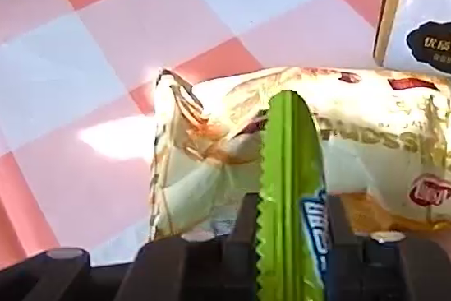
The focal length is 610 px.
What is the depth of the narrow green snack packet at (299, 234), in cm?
11.7
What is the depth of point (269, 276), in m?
0.11
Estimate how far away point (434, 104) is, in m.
0.22
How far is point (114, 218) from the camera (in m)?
0.22
